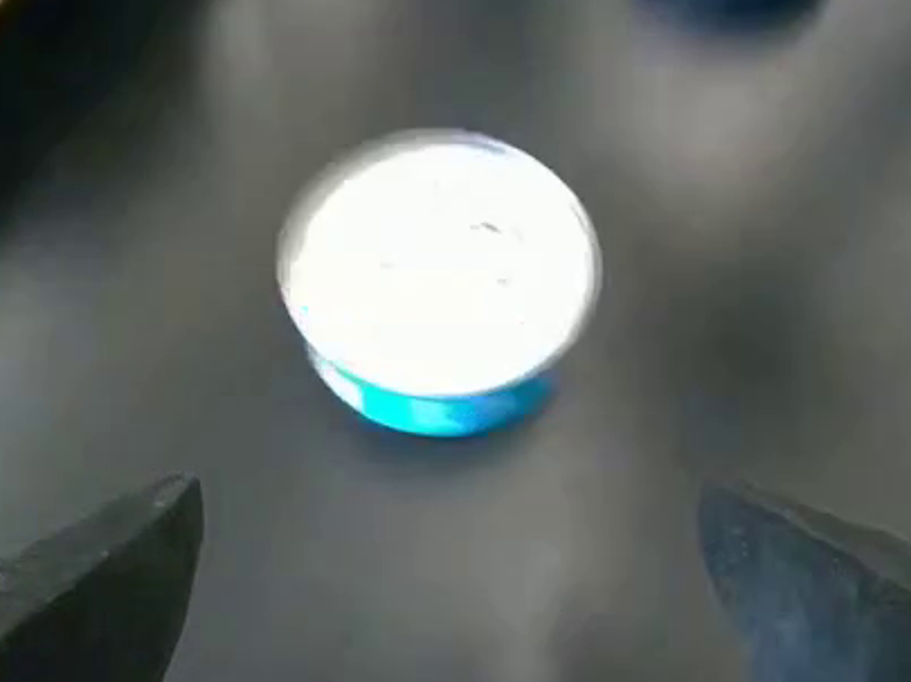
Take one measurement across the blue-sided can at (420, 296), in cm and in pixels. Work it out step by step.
Actual span: about 8.9 cm
Opposite edges: (354, 411), (510, 145)
Span in pixels = sqrt((510 - 354)^2 + (411 - 145)^2) = 308 px
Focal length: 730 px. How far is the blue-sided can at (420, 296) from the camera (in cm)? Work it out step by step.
Depth = focal length * actual span / span in pixels = 730 * 8.9 / 308 = 21.1 cm
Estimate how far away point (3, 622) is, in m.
0.062
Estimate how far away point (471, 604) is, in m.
0.196
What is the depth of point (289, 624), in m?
0.196
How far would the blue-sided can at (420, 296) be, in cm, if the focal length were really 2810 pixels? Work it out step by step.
Depth = focal length * actual span / span in pixels = 2810 * 8.9 / 308 = 81.2 cm
